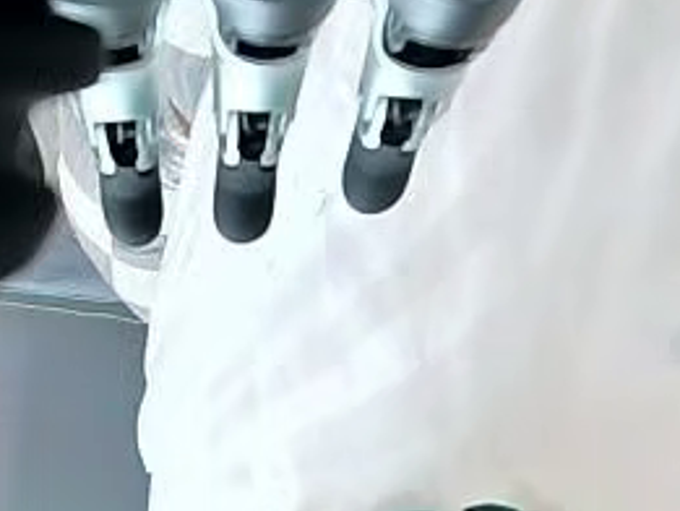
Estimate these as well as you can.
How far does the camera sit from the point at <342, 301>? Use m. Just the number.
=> 0.514
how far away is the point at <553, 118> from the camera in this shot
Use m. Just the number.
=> 0.315
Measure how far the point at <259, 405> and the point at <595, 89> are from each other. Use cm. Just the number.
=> 45.6
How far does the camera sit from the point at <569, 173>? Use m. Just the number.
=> 0.300
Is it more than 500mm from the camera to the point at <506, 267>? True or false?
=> false
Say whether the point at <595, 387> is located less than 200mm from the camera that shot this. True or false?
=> false
